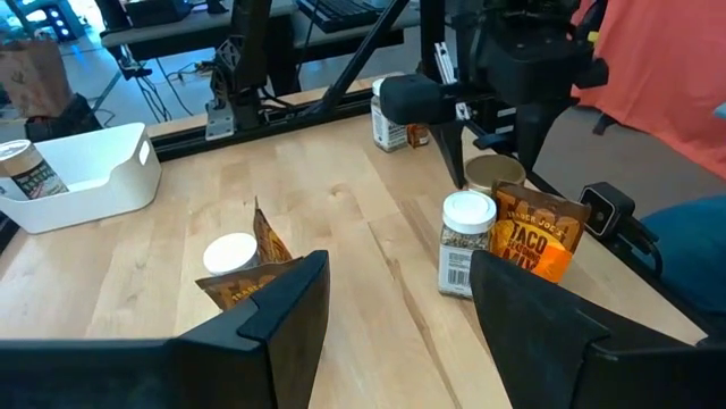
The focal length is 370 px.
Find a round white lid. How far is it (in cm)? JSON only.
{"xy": [470, 208], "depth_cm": 31.3}
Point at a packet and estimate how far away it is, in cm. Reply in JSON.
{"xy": [538, 228], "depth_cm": 30.7}
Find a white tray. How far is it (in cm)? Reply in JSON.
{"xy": [92, 163], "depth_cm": 59.2}
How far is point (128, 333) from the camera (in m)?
0.380
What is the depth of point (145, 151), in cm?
56.6
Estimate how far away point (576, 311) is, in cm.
6.7
